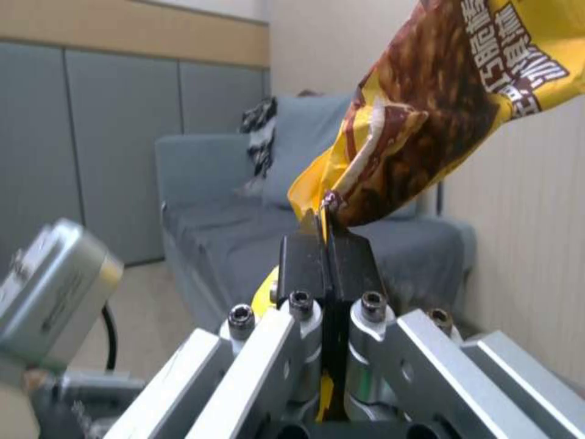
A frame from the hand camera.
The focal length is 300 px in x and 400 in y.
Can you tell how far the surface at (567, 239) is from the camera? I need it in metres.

The surface at (567, 239) sits about 0.728 m away.

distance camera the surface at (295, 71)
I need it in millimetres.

1536 mm from the camera.

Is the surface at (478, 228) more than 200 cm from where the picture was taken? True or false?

false

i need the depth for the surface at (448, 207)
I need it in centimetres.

Maybe 96.0 cm.

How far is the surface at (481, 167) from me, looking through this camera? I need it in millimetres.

It's about 867 mm away.

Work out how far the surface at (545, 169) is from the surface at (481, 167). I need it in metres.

0.149 m or so.

